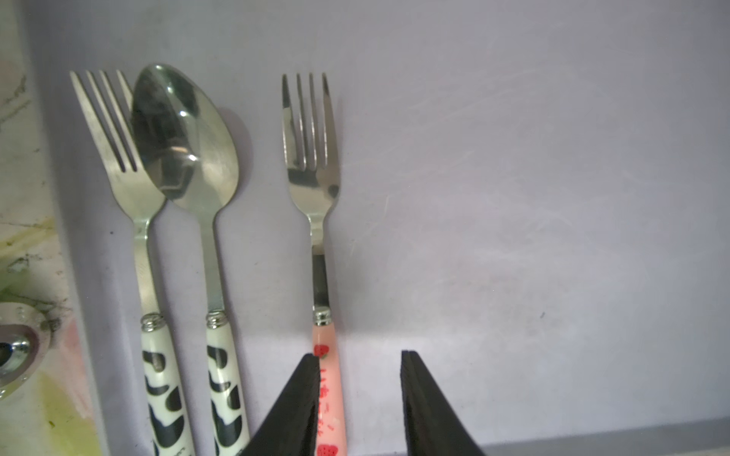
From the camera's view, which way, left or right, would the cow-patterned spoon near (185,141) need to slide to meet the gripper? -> right
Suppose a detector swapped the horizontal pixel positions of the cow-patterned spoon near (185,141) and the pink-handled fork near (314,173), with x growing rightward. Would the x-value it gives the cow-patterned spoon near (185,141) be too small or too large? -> too large
